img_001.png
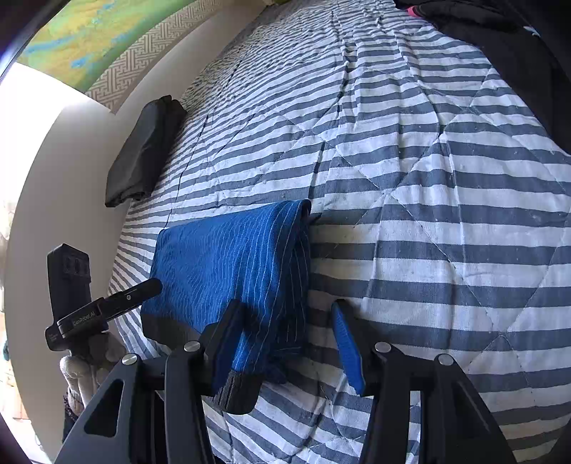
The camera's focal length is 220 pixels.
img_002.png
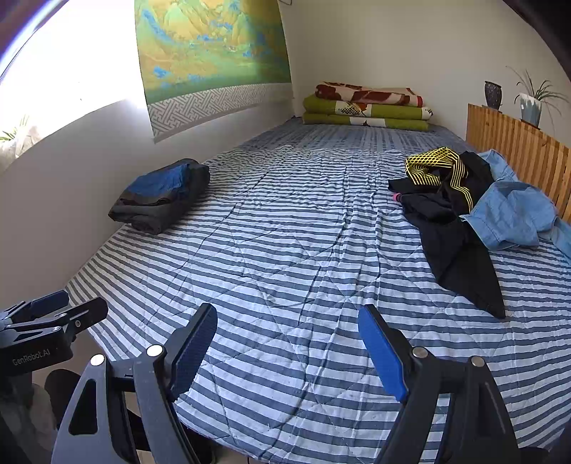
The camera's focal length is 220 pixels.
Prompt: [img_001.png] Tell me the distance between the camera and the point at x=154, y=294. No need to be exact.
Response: 20 centimetres

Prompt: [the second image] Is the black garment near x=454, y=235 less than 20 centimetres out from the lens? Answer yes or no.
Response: no

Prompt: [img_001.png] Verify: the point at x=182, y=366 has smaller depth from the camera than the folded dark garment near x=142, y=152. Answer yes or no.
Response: yes

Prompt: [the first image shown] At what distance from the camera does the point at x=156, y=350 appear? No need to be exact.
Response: 24 centimetres

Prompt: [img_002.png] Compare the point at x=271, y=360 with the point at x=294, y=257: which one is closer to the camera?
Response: the point at x=271, y=360

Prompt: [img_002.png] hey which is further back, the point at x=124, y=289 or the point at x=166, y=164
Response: the point at x=166, y=164

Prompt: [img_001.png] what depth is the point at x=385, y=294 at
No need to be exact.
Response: 11 centimetres

